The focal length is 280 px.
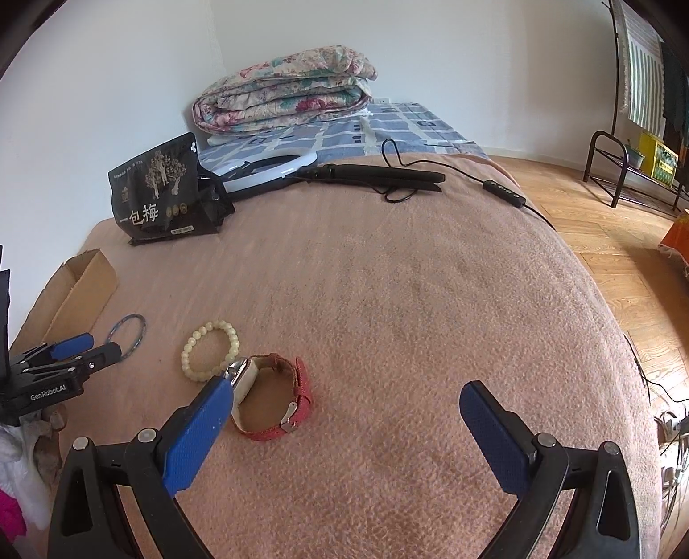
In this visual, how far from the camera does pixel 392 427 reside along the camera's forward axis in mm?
148

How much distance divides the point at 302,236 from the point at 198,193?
0.535ft

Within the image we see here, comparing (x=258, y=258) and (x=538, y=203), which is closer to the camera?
(x=258, y=258)

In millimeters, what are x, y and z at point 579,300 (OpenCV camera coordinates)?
(226, 15, 192)

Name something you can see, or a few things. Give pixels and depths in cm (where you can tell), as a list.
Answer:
- watch (275, 399): 17.0 cm
- bracelet (210, 349)
- bangle (129, 335)
- black stand (342, 170): 39.7 cm
- folded quilt (284, 87): 85.8 cm

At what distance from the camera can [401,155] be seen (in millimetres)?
473

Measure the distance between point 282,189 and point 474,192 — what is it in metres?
0.30

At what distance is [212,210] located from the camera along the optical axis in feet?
1.15

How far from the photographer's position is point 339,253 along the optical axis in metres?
0.28

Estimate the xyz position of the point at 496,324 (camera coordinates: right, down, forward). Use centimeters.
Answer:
(11.9, 3.3, 19.1)

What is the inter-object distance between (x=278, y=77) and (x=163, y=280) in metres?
0.91

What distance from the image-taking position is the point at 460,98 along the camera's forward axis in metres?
1.19

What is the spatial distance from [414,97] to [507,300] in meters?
1.46

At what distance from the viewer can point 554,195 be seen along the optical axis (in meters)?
1.01

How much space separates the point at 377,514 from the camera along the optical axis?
0.358 feet

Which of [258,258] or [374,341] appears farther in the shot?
[258,258]

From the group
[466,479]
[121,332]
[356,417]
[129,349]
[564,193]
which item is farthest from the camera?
[564,193]

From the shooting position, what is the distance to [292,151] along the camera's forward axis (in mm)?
561
